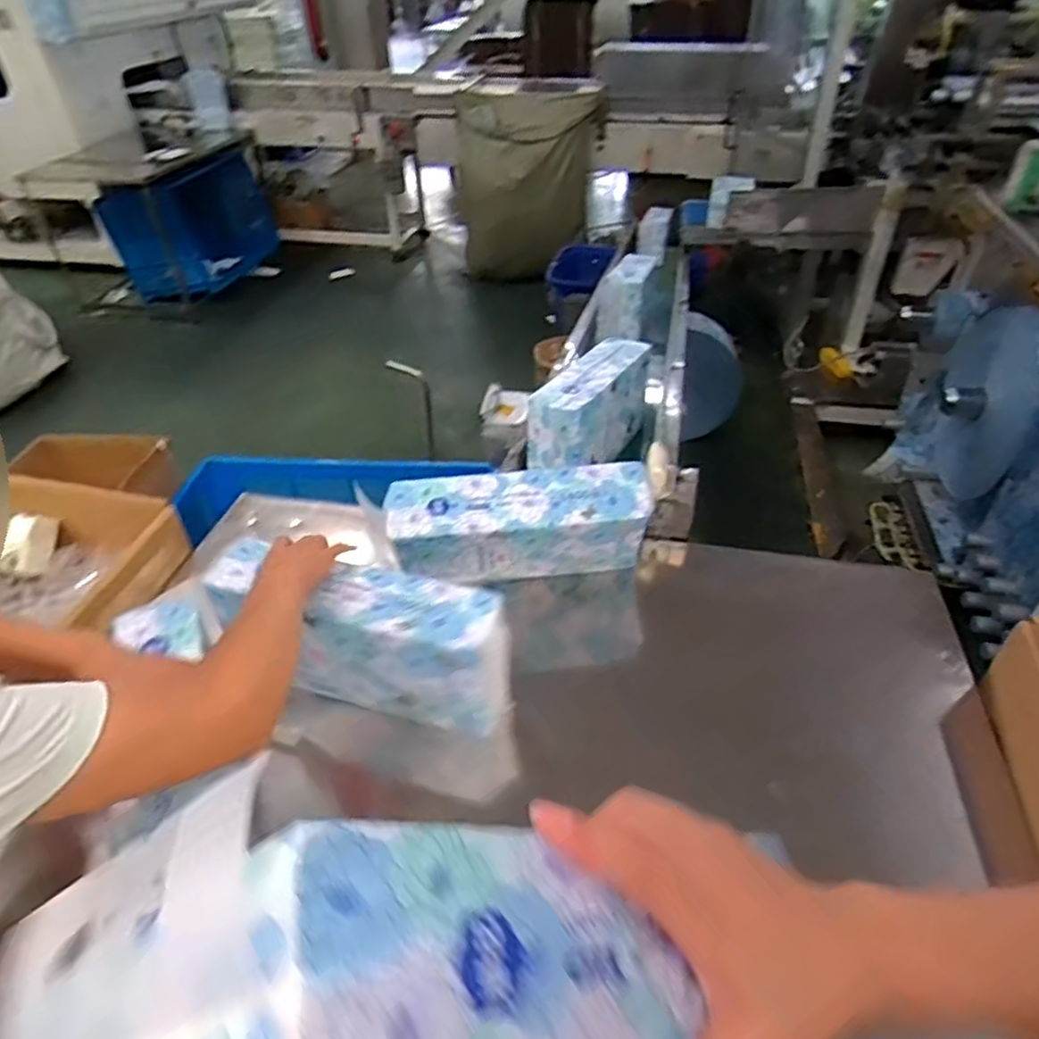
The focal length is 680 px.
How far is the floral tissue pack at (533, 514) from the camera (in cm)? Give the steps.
Edge pixels: (388, 534), (653, 511)
Actual size ≈ 36.8 cm
Apparent size = √((653 - 388)² + (534 - 511)²) = 266 px
Distance from the camera = focal length · actual size / apparent size = 680 · 36.8 / 266 = 94.1 cm
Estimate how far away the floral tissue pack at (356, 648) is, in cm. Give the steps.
Edge pixels: (206, 598), (510, 668)
Actual size ≈ 37.7 cm
Apparent size = √((510 - 206)² + (668 - 598)²) = 312 px
Distance from the camera = focal length · actual size / apparent size = 680 · 37.7 / 312 = 82.2 cm
